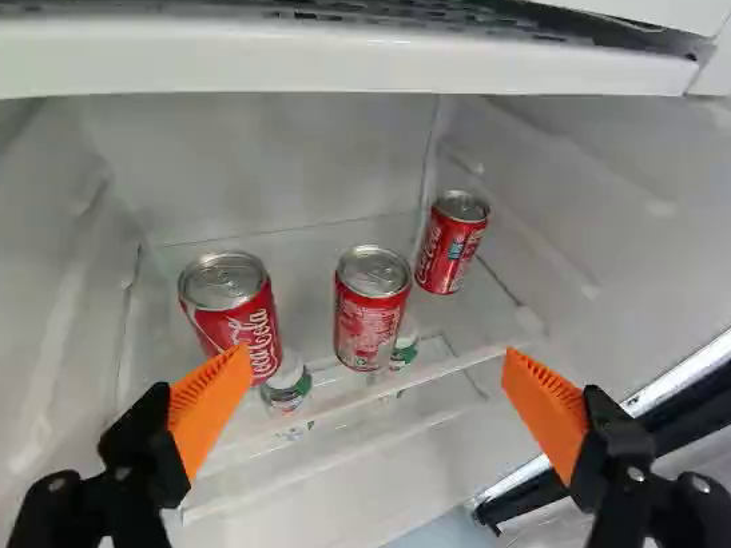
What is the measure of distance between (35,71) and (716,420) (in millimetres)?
383

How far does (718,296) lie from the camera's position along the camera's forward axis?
190 mm

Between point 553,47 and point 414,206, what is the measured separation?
14.66 inches

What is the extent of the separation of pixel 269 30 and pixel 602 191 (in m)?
0.27

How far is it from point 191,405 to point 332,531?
50.6 centimetres

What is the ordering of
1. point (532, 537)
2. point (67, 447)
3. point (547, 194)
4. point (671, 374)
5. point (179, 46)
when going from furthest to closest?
1. point (532, 537)
2. point (547, 194)
3. point (671, 374)
4. point (67, 447)
5. point (179, 46)

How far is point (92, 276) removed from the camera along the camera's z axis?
9.90 inches

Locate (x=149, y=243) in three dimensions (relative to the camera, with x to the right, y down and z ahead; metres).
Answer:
(-0.251, -0.034, 0.382)

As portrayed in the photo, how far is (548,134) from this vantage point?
0.28m

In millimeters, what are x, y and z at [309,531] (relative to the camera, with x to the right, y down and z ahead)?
(-87, 405, 484)

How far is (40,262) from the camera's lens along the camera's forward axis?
0.660 feet

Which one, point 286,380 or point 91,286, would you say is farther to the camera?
point 286,380

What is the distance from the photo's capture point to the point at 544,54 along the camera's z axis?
0.381ft

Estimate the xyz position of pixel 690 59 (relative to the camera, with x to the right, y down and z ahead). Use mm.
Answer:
(163, -108, 148)

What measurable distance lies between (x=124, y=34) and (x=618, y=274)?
31.8 centimetres

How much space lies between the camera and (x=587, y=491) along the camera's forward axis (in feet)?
0.34

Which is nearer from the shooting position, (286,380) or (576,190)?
(576,190)

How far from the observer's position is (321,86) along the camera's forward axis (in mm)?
100

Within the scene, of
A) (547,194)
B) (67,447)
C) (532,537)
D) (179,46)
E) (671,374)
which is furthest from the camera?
(532,537)

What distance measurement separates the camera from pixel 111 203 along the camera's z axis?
316 millimetres

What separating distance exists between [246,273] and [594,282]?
0.28 metres

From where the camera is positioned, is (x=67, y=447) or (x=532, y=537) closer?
(x=67, y=447)

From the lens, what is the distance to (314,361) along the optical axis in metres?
0.48
